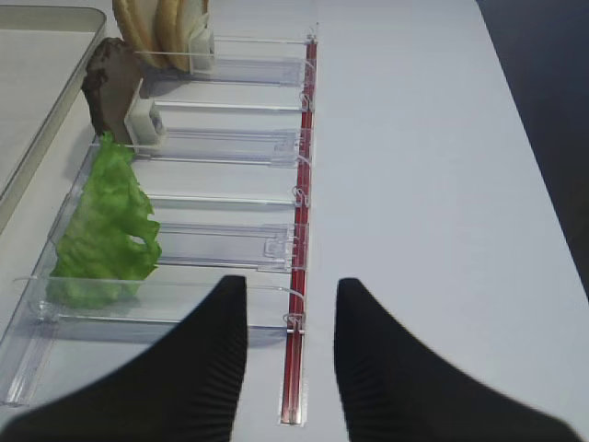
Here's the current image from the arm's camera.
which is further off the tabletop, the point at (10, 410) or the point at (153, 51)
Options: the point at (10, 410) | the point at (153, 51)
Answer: the point at (153, 51)
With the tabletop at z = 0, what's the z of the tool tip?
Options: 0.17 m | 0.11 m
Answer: 0.17 m
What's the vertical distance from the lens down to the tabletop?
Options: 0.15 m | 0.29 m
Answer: 0.29 m
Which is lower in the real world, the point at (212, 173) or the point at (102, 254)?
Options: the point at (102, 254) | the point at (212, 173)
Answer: the point at (212, 173)
